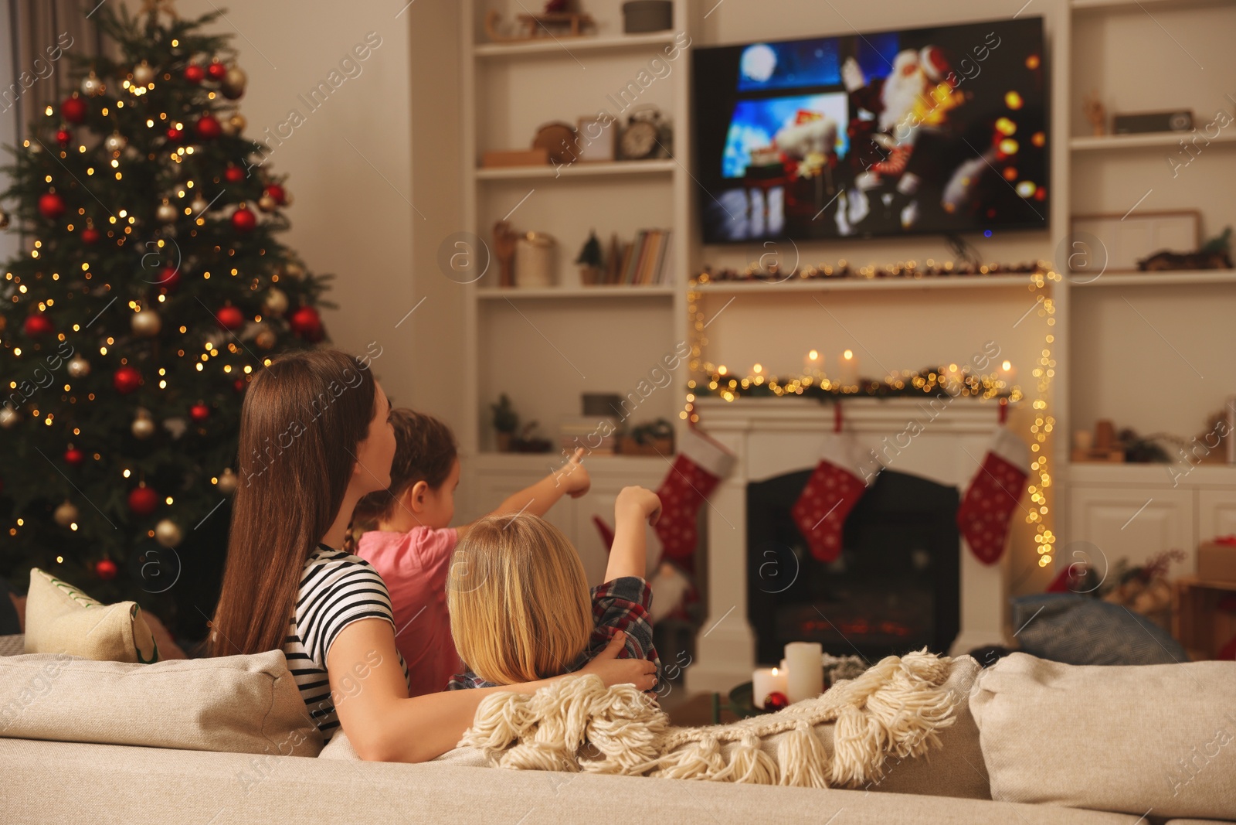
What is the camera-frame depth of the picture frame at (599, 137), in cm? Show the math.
Edge pixels: (599, 114), (599, 161)
Physical size parallel to the image plane ≈ 19.7 cm
Apparent size = 161 - 114 = 47 px
Focal length ≈ 1010 px
Distance = focal length · physical size / apparent size = 1010 · 19.7 / 47 = 423.3 cm
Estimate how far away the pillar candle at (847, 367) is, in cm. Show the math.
Edge pixels: (848, 349), (848, 385)
Physical size parallel to the image plane ≈ 13.4 cm
Apparent size = 385 - 349 = 36 px
Distance = focal length · physical size / apparent size = 1010 · 13.4 / 36 = 375.9 cm
